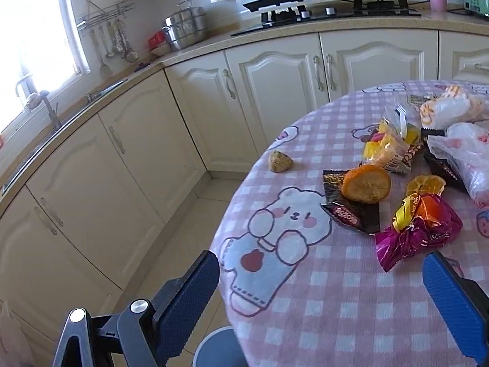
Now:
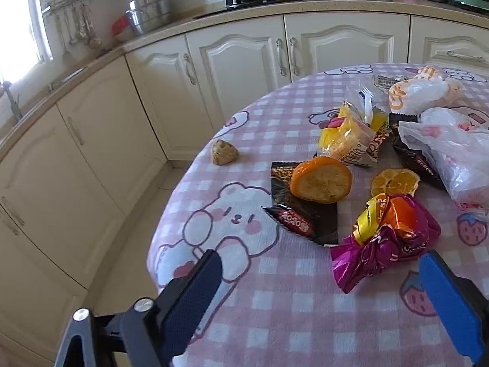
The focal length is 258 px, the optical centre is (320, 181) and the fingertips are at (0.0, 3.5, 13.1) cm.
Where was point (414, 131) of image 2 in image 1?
[440, 144]
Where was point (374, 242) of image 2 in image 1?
[409, 230]
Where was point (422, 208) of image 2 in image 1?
[446, 205]
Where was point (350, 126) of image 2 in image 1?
[389, 140]
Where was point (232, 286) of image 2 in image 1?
[293, 268]
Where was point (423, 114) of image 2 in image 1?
[448, 129]
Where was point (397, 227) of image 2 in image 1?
[427, 218]
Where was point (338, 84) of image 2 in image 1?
[375, 102]
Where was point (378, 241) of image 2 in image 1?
[412, 229]
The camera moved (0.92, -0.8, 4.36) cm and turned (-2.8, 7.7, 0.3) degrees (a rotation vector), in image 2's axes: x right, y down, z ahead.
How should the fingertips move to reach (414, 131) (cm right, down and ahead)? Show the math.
In image 1: (440, 144)
Lens distortion: too large to triangulate
Estimated depth ≈ 17.1 cm
Right of the camera ≈ 6.7 cm
Down from the camera ≈ -3.5 cm
Offset = (right, down, depth) − fingertips = (6.7, -3.5, 17.1) − (0.0, 3.5, 13.1) = (6.7, -7.0, 4.0) cm
Between the fingers? no
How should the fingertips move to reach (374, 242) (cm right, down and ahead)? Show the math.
In image 1: (409, 230)
Lens distortion: small
Corrected for the turn = (409, 230) rotated by (2.8, -7.7, -0.3) degrees = (371, 215)
Parallax in y = 215 − 242 = -27 px
Pixels from centre = 215 − 181 = 34 px
Depth = (focal length × move down − pixels from centre × move ahead) / parallax = (258 × (-0.8) − 34 × 4.36) / (-27) = (-206.4 − 148.24) / (-27) = -354.64 / (-27) = 13.1 cm
Right of the camera ≈ 2.9 cm
Down from the camera ≈ 3.2 cm
Offset = (right, down, depth) − fingertips = (2.9, 3.2, 13.1) − (0.0, 3.5, 13.1) = (2.9, -0.3, 0.0) cm
Between the fingers? maybe
